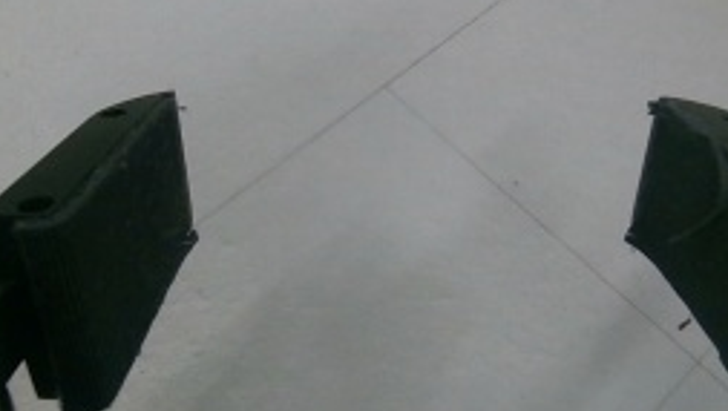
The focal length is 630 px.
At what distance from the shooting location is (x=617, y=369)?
0.124m

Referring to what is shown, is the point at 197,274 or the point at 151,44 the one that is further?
the point at 151,44

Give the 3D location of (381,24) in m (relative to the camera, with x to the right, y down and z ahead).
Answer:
(0.005, -0.048, 0.166)

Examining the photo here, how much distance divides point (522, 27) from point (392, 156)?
53 mm

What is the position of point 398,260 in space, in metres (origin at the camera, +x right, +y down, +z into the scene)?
(0.007, 0.012, 0.136)

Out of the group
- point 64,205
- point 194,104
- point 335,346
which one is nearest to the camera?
point 64,205

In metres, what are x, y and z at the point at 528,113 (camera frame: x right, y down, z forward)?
(0.040, -0.022, 0.151)

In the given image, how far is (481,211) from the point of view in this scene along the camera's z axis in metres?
0.140

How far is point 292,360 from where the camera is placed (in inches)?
4.98

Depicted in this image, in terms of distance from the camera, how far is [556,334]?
0.417 feet

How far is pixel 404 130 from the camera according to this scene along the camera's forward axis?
150 mm

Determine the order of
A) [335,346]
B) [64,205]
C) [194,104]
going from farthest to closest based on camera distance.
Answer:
[194,104]
[335,346]
[64,205]

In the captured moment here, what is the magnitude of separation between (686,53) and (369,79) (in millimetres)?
81

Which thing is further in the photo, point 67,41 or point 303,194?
point 67,41

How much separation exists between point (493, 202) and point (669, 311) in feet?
0.140

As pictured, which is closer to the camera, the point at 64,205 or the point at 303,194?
the point at 64,205

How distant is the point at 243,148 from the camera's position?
15.0 centimetres

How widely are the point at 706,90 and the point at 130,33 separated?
0.489 ft

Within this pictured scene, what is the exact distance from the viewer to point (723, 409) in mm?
119

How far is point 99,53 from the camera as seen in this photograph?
0.539ft

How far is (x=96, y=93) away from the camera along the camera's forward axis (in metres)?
0.158

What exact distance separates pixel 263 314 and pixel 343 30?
7.9cm

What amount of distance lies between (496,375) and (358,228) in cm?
4.2
